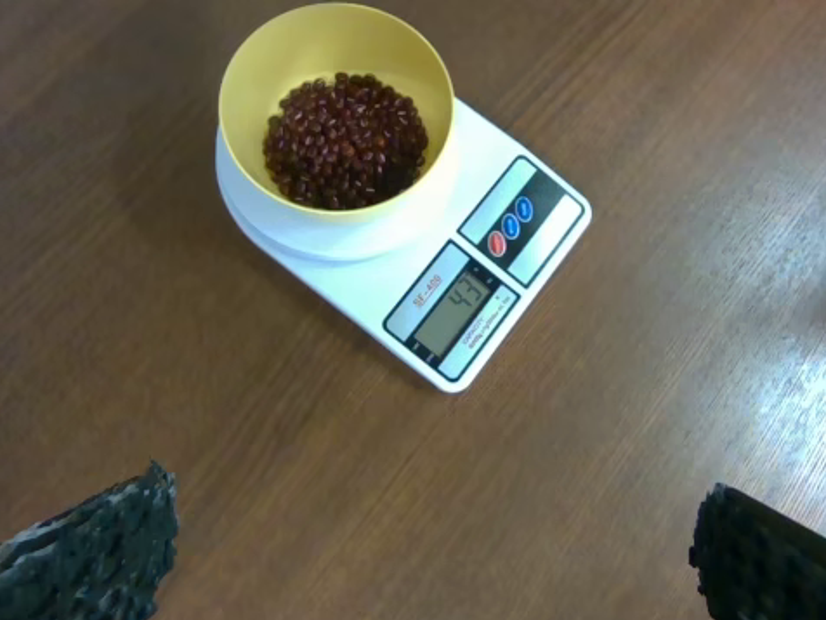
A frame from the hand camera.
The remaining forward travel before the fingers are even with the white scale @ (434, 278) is 9.5 inches.
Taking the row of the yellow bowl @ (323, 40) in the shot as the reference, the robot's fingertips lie below it.
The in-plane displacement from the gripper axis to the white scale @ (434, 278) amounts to 0.2 inches left and 2.3 inches down.
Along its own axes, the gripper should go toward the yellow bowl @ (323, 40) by 2.7 inches left and 2.8 inches up.
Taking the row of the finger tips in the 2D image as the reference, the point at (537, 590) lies below it.
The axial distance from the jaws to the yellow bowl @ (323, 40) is 11.0 inches.
